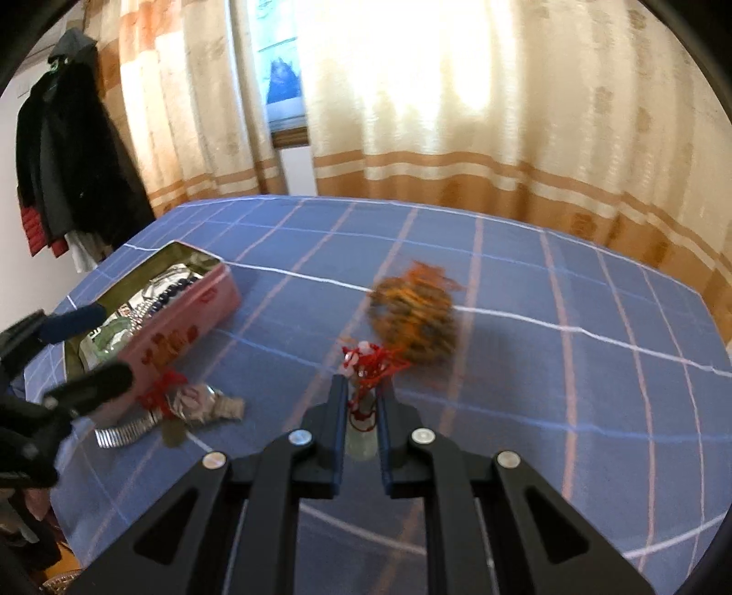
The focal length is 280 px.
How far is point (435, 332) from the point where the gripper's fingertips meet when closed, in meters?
0.09

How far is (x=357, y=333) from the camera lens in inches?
8.64

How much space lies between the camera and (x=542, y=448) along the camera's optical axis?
0.433 feet

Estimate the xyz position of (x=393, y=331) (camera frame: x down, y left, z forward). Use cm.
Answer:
(1.3, -2.6, 19.8)

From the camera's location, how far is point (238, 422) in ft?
0.56

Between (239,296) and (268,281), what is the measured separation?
38 millimetres

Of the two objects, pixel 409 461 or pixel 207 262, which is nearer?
pixel 409 461

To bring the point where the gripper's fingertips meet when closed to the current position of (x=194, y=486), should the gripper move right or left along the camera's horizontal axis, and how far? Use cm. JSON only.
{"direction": "left", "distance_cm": 4.3}

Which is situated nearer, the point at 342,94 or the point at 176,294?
the point at 176,294

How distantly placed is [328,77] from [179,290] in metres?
0.65

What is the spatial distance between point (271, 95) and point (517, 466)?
3.760 feet

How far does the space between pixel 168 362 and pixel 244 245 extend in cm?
19.8

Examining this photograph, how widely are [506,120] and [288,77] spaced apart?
2.458 feet

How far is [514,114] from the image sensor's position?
42.9cm

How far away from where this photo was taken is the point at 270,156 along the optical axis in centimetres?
78.1

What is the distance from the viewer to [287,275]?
11.32 inches

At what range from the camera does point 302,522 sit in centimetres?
12.0

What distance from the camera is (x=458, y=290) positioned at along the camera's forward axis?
9.63 inches

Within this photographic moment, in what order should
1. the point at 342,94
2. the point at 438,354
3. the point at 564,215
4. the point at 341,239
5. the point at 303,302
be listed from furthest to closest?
the point at 342,94
the point at 564,215
the point at 341,239
the point at 303,302
the point at 438,354

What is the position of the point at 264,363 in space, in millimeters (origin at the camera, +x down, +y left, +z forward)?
(39, 71, 205)

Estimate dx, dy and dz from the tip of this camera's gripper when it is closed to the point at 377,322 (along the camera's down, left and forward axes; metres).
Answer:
(-0.029, -0.015, 0.090)

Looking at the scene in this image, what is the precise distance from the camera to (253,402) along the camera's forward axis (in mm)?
180

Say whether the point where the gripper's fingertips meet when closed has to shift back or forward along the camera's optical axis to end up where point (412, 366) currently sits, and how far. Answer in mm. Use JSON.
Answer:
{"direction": "forward", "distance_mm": 62}

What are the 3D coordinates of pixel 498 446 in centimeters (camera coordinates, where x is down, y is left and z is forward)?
(8.1, -8.6, 14.0)

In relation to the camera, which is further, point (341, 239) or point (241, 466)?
point (341, 239)

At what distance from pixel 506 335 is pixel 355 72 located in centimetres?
71.6

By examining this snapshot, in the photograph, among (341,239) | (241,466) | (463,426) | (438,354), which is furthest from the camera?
(341,239)
